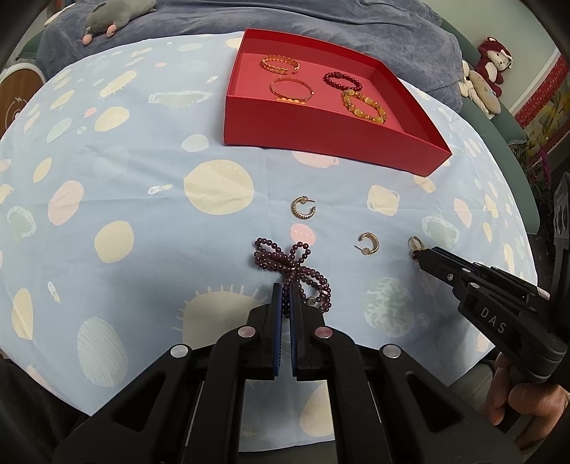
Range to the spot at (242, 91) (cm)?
21.2 cm
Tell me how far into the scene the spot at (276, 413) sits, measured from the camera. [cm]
10.1 cm
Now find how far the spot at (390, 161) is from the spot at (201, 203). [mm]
187 mm
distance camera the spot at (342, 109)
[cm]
24.3 cm
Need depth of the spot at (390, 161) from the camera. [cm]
20.4 cm
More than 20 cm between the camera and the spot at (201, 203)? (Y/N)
N
